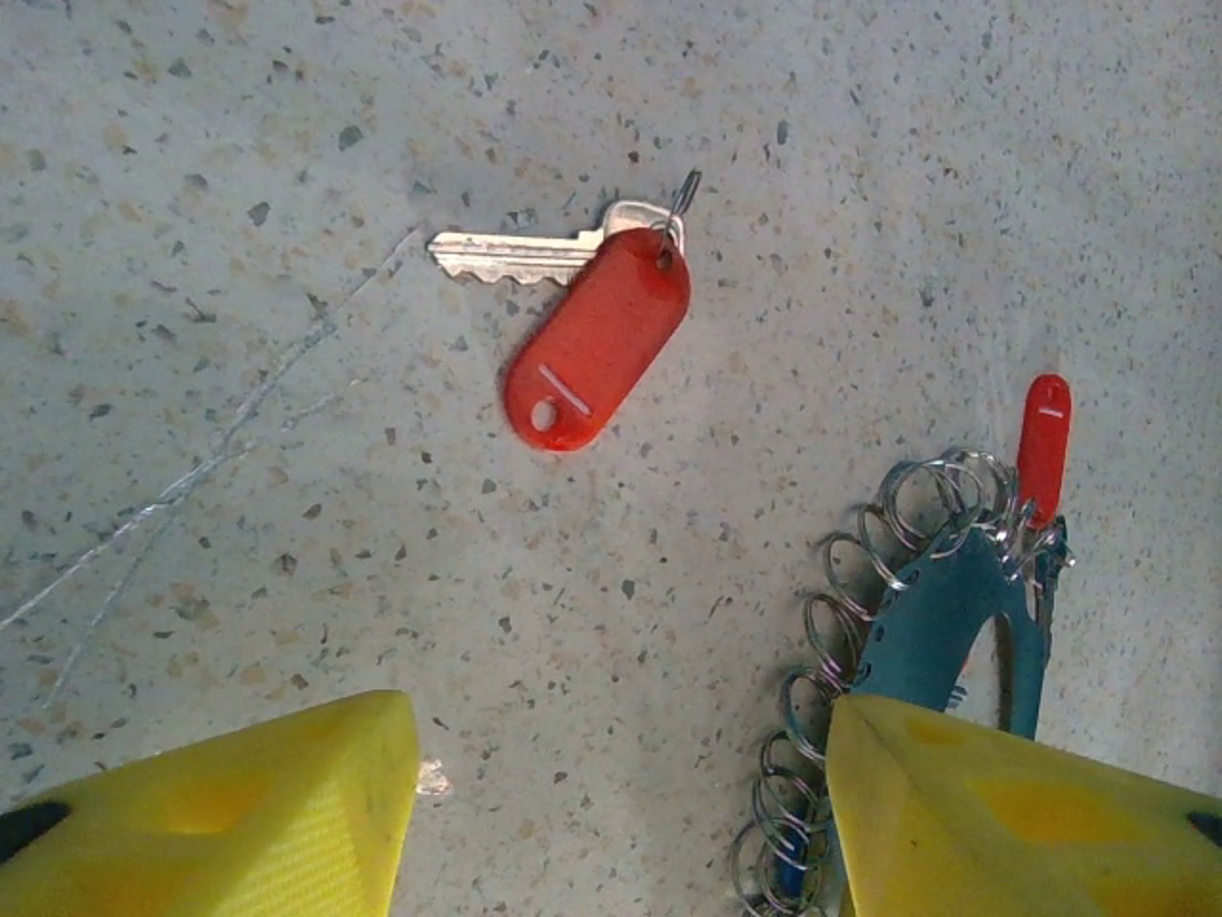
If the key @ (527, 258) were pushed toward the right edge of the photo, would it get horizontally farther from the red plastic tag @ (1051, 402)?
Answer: no
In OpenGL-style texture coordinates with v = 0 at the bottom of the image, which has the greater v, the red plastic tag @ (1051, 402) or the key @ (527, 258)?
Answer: the key
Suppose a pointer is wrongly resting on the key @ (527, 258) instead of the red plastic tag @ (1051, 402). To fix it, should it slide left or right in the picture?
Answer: right
